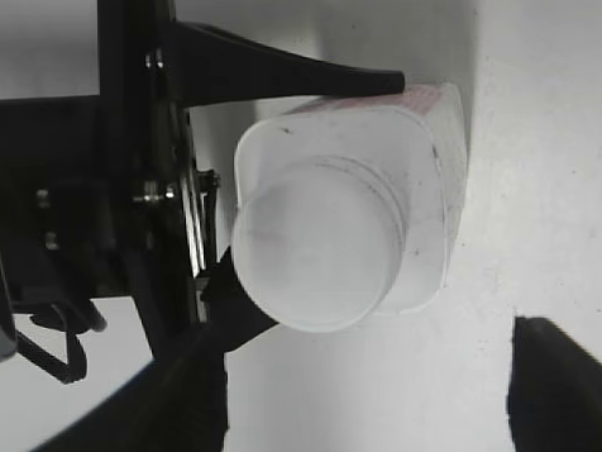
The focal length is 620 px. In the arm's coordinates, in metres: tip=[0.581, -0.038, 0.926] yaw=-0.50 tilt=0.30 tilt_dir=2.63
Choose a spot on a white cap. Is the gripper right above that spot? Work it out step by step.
White cap: pixel (319, 229)
Spot straight below the gripper: (410, 279)
Offset right in the image ≈ -0.015 m
Offset up in the image ≈ 0.020 m
Image right, in the arm's axes = (cos(yaw), sin(yaw)) = (cos(-0.50), sin(-0.50)) = (0.878, -0.479)
Image up, in the arm's axes = (-sin(yaw), cos(yaw)) = (0.479, 0.878)
Move = offset right × image right + offset up × image up = -0.015 × (0.878, -0.479) + 0.020 × (0.479, 0.878) = (-0.004, 0.025) m
New position = tip + move = (0.581, -0.038) + (-0.004, 0.025) = (0.577, -0.013) m
Length of the move = √((-0.004)² + 0.025²) = 0.025 m
Lined up (within 0.02 m)? 0.025 ≥ 0.02, so no
